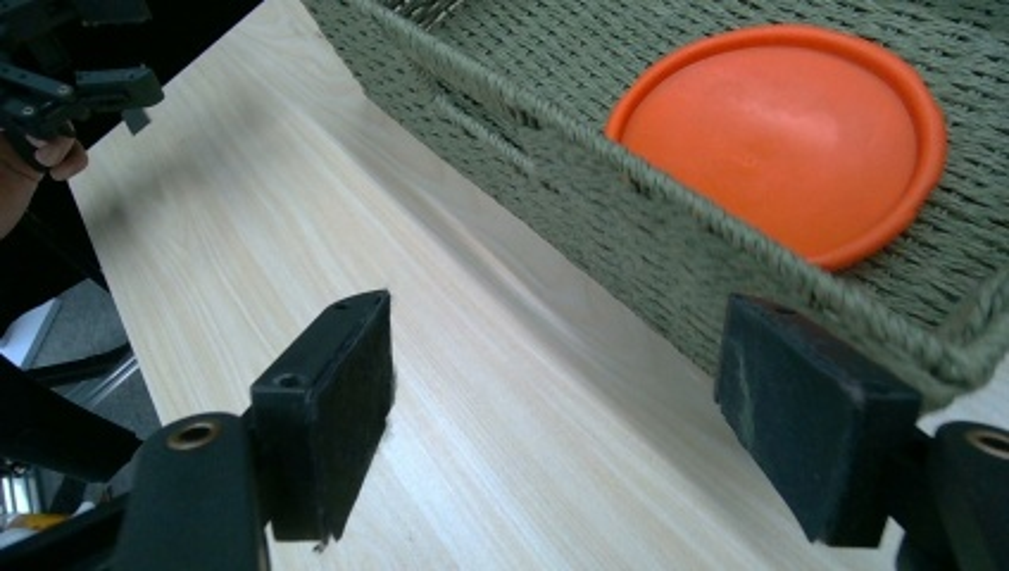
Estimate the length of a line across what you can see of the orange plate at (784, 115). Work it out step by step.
Actual span ≈ 13.9 cm
Edge pixels: (679, 51), (922, 201)
Span in pixels = √((922 − 679)² + (201 − 51)²) = 286 px
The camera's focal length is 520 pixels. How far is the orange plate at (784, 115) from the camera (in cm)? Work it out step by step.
Depth = focal length × actual span / span in pixels = 520 × 13.9 / 286 = 25.3 cm
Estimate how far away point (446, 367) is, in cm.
27.9
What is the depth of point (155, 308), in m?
0.376
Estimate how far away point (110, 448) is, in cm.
54.6
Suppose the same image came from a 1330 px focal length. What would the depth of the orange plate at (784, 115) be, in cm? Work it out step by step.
Depth = focal length × actual span / span in pixels = 1330 × 13.9 / 286 = 64.6 cm
